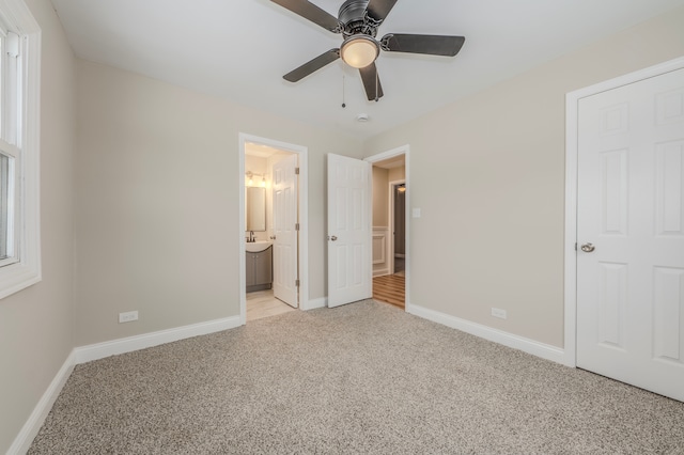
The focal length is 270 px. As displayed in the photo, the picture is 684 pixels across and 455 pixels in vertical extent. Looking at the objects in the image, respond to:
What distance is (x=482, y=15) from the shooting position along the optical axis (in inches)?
68.2

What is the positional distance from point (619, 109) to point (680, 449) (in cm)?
204

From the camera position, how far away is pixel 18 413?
1.26 meters

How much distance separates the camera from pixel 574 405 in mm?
1636

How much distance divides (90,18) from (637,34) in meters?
3.71

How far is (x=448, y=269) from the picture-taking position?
2.98 m

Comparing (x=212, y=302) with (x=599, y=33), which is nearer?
(x=599, y=33)

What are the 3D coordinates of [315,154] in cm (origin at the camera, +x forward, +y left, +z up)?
(364, 36, 100)

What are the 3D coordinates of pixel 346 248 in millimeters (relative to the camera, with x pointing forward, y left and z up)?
(3746, -68, -294)

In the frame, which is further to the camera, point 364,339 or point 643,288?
point 364,339

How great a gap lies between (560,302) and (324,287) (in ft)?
8.39

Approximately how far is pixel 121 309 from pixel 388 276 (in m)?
4.61

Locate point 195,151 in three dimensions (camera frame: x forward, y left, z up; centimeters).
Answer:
(271, 150, 78)

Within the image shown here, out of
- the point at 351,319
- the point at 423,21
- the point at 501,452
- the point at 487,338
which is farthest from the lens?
the point at 351,319

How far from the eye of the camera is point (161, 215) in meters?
2.53

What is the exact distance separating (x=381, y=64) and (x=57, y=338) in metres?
3.13

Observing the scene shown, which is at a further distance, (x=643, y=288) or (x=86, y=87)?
(x=86, y=87)

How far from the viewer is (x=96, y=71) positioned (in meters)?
2.24

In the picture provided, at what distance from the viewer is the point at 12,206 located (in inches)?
52.2

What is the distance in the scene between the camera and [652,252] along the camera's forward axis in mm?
1779

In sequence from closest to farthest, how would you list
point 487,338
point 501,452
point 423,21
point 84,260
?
point 501,452 → point 423,21 → point 84,260 → point 487,338

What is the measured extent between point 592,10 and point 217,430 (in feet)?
11.0

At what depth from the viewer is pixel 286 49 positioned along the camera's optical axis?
2064 millimetres
